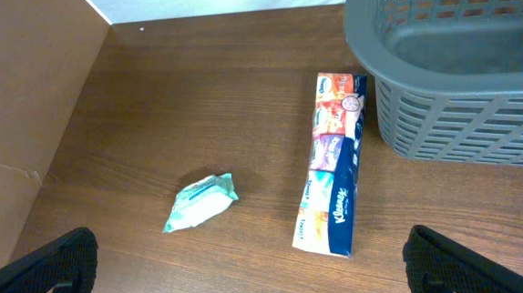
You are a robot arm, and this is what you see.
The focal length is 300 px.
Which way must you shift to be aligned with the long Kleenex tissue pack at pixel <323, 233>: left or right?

right

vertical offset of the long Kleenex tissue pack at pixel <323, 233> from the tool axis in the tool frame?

down 202 millimeters

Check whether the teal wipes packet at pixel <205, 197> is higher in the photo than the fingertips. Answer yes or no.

yes

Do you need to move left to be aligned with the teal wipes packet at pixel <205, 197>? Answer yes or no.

yes

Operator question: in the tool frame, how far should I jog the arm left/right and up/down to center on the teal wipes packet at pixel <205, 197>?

left 86 millimeters; down 206 millimeters

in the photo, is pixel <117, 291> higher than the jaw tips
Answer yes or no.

no

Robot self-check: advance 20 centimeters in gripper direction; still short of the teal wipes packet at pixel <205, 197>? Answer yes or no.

yes

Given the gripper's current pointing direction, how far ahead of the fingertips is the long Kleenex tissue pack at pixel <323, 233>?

216 millimeters

